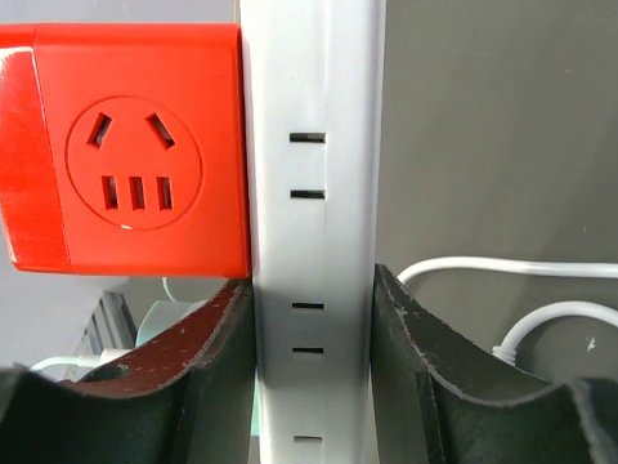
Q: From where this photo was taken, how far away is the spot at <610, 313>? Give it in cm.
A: The depth is 23.7 cm.
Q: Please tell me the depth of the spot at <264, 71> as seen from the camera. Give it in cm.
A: Roughly 10.4 cm from the viewpoint.
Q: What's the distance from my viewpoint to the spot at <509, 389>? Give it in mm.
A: It's roughly 69 mm from the lens.
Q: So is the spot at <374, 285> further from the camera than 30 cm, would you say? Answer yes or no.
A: No
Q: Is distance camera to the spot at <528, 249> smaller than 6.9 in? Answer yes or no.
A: No
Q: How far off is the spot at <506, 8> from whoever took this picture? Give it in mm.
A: Depth: 334 mm.
